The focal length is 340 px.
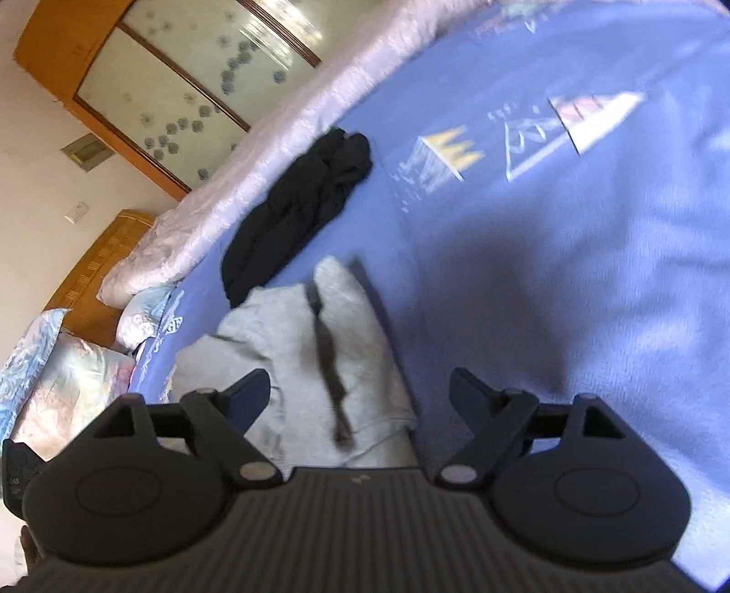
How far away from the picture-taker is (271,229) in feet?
1.602

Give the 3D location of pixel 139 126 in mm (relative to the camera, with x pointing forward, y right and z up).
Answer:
(1833, -1556, 1174)

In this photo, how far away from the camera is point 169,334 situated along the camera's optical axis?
2.620 feet

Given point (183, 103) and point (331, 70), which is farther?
point (183, 103)

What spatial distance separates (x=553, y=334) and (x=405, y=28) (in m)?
0.810

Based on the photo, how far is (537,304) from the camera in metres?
0.166

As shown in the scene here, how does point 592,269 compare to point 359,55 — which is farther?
point 359,55

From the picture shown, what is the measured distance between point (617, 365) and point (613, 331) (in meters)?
0.017

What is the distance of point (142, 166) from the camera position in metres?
1.984

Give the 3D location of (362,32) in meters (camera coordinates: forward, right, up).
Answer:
(0.930, 0.013, 0.899)

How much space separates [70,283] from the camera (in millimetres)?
1159

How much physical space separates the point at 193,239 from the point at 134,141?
1691mm

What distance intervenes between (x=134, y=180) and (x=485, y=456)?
260.2 centimetres

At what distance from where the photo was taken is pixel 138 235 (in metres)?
1.622

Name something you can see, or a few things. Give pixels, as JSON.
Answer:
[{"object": "dark drawstring", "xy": [326, 351]}]

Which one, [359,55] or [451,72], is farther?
[359,55]

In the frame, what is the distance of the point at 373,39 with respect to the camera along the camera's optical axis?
70.8 cm

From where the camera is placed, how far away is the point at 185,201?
1.653 m
